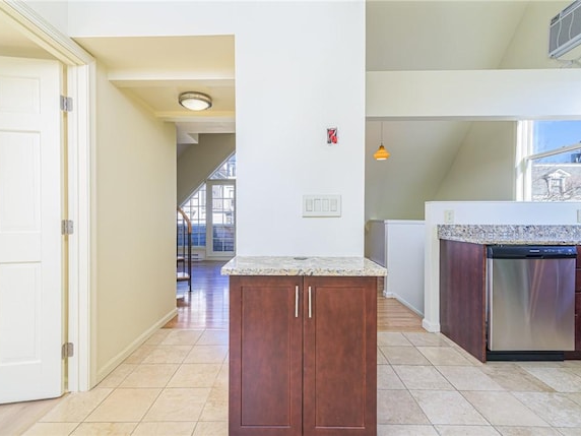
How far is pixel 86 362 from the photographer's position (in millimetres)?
1860

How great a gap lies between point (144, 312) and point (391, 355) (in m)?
2.21

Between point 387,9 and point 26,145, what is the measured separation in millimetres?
4041

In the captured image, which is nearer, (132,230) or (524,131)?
(132,230)

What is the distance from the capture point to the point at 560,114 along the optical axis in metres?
2.79

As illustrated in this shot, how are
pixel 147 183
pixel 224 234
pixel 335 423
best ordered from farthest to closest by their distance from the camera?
pixel 224 234 → pixel 147 183 → pixel 335 423

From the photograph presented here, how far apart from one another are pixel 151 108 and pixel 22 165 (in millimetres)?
1277

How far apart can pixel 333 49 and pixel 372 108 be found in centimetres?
115

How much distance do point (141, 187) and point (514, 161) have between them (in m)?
5.04

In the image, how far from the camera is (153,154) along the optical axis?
283 cm

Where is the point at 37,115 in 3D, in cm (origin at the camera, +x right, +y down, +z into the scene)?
(-156, -63, 174)

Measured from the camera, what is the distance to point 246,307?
1.35m

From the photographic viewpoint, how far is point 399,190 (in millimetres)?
6438

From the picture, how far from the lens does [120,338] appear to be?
225 cm

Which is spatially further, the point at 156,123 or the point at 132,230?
the point at 156,123

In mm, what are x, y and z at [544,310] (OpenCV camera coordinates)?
(1968, 717, 2349)

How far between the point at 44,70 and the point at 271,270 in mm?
1891

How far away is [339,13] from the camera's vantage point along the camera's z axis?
1738 millimetres

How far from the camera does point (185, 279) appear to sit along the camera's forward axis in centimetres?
430

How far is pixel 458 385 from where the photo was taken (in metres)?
2.00

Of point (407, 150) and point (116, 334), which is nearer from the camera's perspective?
point (116, 334)

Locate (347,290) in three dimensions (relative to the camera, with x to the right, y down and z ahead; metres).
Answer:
(0.26, 0.33, 1.36)

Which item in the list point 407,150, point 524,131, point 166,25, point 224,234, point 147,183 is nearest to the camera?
point 166,25
